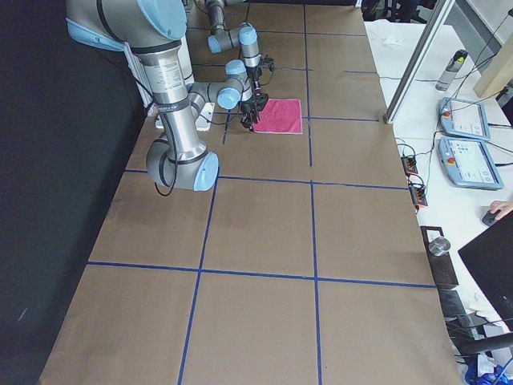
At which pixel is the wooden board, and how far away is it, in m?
(498, 72), 1.595 m
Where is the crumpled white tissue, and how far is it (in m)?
(392, 40), 2.038 m
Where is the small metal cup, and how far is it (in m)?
(438, 246), 1.081 m
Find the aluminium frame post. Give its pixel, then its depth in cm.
(442, 12), 101.5 cm
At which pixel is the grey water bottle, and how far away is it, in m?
(456, 62), 1.621 m
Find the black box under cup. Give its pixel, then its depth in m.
(443, 273), 1.052 m
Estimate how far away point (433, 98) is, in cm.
170.5
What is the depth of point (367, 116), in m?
1.464
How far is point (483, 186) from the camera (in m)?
1.330
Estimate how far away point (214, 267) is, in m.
1.030
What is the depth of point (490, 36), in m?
3.425
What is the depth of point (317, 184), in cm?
122.8
